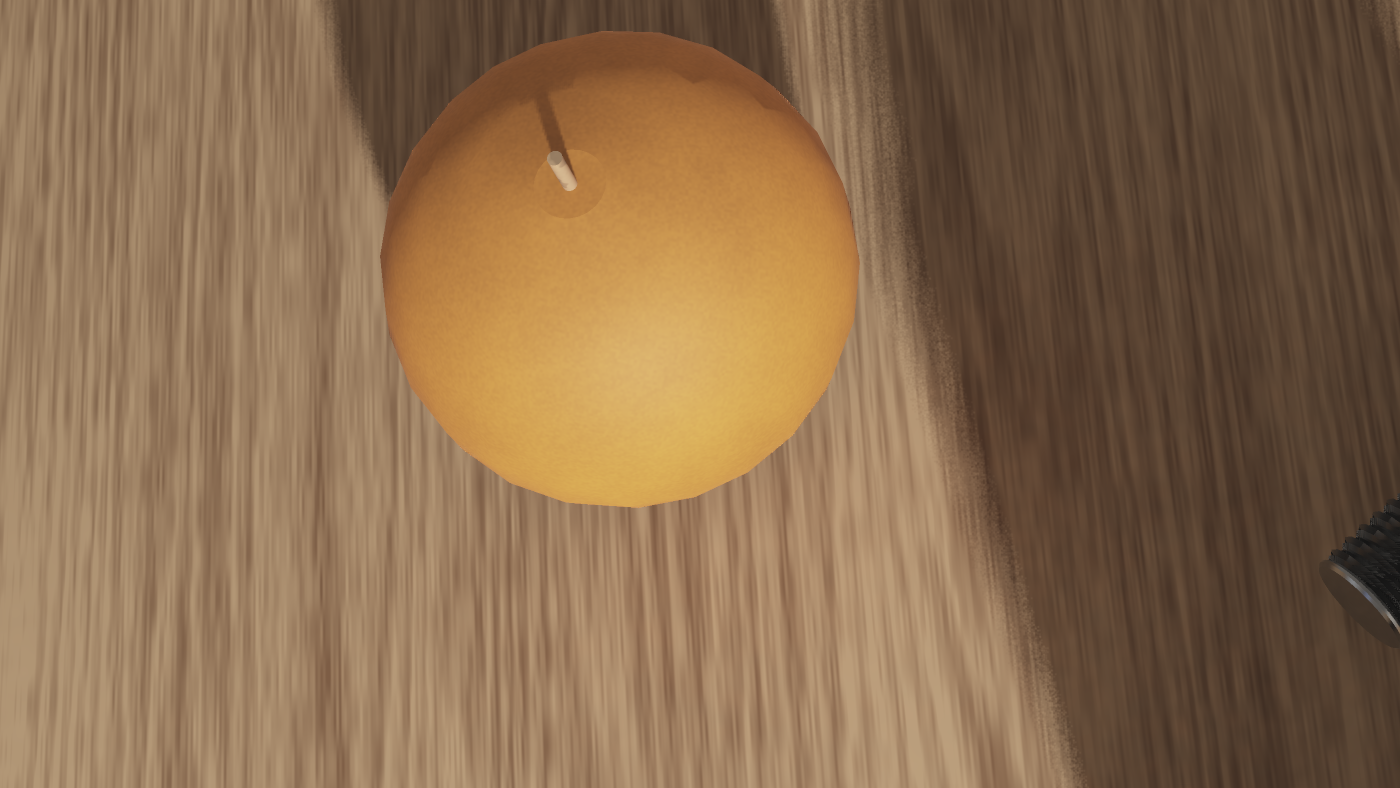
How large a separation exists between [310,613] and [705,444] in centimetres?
9.9

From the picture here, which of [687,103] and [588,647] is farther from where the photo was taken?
[588,647]

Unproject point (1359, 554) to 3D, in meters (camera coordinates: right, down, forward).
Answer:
(0.110, 0.027, 0.387)

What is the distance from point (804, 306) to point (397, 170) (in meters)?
0.119

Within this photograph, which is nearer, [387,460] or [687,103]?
[687,103]

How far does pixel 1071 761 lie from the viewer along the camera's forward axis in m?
0.407

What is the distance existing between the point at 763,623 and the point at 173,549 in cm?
11.7

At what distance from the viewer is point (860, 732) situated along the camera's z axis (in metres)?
0.416

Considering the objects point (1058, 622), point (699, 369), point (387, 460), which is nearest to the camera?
point (699, 369)

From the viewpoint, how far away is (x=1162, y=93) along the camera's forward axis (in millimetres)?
444

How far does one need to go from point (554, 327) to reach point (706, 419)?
0.098ft

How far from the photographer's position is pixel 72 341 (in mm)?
469

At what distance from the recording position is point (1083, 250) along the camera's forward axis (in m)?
0.437

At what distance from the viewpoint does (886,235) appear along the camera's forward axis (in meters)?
0.445

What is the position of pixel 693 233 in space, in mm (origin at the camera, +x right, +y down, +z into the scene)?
(-1, -26, 372)

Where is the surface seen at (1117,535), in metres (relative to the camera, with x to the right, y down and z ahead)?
(0.075, 0.025, 0.419)

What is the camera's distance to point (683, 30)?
466 millimetres

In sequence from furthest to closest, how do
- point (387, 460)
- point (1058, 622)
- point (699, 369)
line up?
point (387, 460), point (1058, 622), point (699, 369)

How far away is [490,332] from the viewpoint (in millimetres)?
376

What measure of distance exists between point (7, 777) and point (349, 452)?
3.51 inches

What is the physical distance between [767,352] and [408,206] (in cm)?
6.6

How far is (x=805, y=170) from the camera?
1.273 feet

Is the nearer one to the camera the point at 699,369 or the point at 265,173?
the point at 699,369
